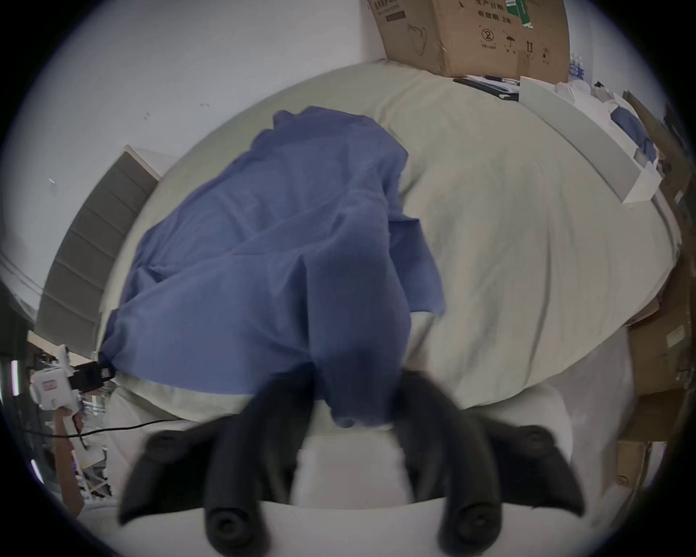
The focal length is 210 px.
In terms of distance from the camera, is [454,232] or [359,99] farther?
[359,99]

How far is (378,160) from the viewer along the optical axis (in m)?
0.18

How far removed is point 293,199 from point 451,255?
0.16 metres

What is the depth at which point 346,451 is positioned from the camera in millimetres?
109

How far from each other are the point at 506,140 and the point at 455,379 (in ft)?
0.92

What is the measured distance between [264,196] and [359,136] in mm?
138

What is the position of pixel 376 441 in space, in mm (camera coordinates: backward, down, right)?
(-108, 107, 19)

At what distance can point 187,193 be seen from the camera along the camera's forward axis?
1.220 feet

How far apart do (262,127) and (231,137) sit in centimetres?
17.4

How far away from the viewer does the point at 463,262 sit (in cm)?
13.2

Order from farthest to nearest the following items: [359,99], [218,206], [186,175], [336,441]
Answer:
[186,175] > [359,99] > [218,206] > [336,441]

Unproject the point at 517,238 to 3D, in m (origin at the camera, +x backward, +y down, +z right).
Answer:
(-0.126, -0.032, 0.134)

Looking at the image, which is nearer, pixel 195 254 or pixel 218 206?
pixel 195 254

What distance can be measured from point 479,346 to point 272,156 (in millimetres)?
328

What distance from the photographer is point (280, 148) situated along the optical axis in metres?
0.25

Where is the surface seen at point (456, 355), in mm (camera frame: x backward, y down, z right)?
(-110, 47, 66)

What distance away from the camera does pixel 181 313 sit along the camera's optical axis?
17.0cm

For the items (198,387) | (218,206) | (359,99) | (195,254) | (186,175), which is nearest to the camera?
(198,387)

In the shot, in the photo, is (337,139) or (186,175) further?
(186,175)

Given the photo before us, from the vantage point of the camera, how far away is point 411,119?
0.752 feet

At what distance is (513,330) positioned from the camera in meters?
0.10

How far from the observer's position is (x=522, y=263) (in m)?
0.12

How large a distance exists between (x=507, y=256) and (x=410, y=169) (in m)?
0.12
